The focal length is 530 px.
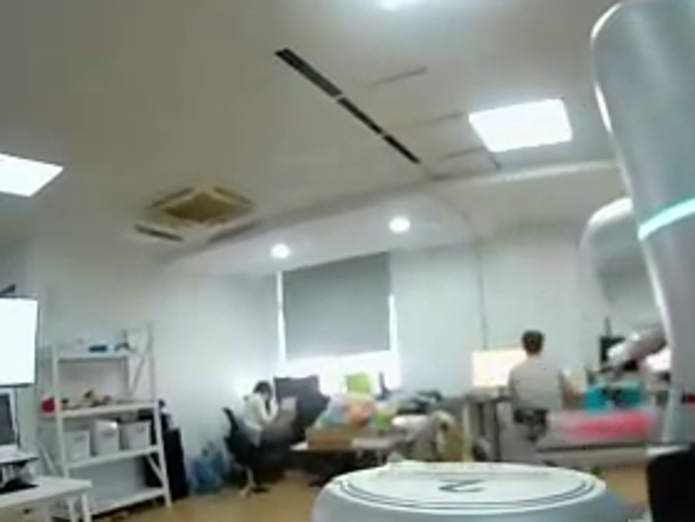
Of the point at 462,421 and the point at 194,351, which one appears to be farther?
the point at 194,351

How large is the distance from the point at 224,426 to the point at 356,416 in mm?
3487

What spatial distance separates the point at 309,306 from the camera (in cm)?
573.1

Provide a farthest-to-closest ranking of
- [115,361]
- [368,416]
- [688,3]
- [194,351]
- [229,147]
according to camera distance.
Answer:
[194,351], [115,361], [229,147], [368,416], [688,3]

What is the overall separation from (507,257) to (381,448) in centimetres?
317.4

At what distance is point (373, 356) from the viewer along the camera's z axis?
5.23 meters

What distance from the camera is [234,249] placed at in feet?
17.85

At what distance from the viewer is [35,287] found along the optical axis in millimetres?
4305

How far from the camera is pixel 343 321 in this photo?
548.2cm

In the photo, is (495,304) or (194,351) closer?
(495,304)

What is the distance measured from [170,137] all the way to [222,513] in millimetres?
2935

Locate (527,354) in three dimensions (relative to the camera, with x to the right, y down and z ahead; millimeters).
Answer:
(1518, 773, 4218)

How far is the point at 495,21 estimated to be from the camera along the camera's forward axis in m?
2.33

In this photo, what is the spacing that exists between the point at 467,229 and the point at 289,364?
2376 millimetres

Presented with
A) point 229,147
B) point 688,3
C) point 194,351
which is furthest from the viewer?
point 194,351

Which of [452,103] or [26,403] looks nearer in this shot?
[452,103]

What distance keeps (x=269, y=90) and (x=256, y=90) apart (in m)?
0.07

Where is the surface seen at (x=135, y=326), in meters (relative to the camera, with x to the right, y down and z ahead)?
(-2.160, 0.539, 5.003)

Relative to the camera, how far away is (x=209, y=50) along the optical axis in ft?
8.06

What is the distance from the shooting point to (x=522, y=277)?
15.550 ft

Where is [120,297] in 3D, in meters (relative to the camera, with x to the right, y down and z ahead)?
(-2.302, 0.236, 4.974)

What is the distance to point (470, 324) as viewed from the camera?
15.912 ft

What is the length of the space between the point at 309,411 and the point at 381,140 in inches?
111.84
